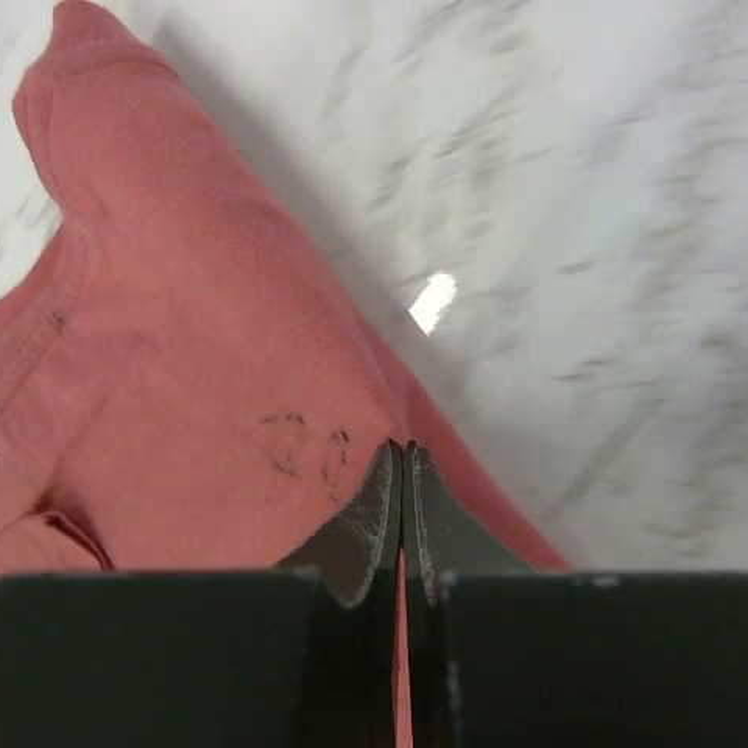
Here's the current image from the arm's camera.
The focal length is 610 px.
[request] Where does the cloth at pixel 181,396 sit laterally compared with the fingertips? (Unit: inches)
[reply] The left/right displacement of the cloth at pixel 181,396 relative to the tool tip is 2.7 in to the left.
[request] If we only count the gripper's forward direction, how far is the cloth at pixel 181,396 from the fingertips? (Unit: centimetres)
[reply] In the gripper's forward direction, the gap from the tips to the cloth at pixel 181,396 measures 3.8 cm.
